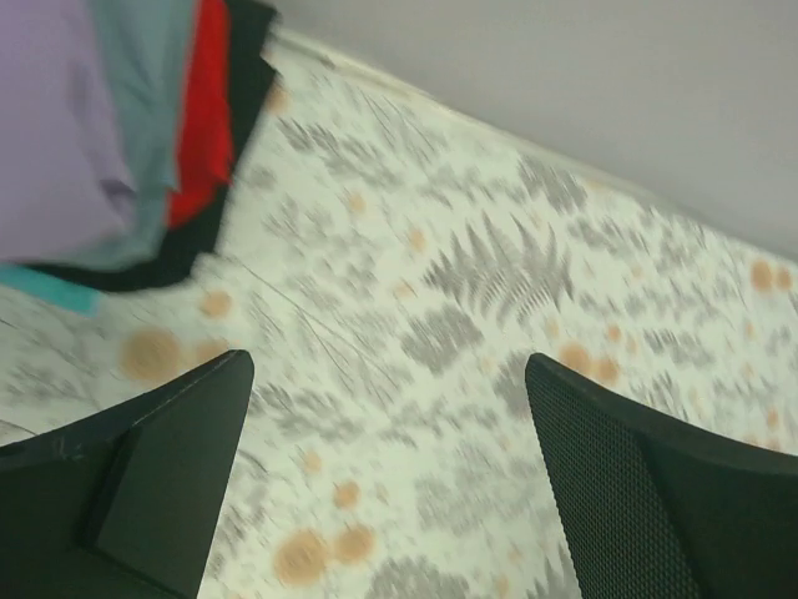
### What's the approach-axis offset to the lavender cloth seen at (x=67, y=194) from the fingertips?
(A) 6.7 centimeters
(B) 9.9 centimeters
(B)

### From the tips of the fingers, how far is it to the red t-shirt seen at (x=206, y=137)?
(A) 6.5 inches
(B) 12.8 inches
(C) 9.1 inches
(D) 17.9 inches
(C)

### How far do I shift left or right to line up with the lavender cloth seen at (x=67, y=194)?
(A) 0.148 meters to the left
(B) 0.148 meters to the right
(A)

